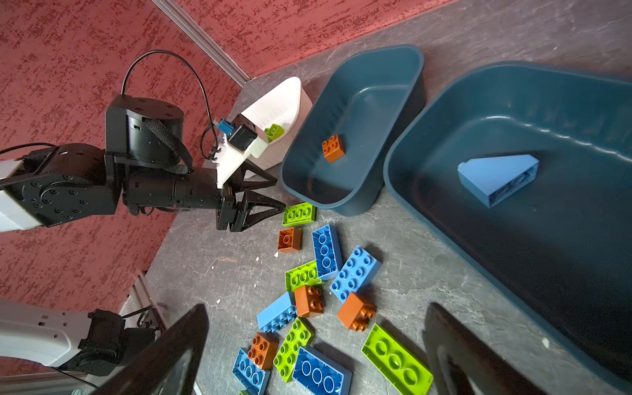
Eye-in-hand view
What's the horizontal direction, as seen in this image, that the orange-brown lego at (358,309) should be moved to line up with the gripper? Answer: Left
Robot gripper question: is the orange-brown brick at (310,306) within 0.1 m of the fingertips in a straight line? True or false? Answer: False
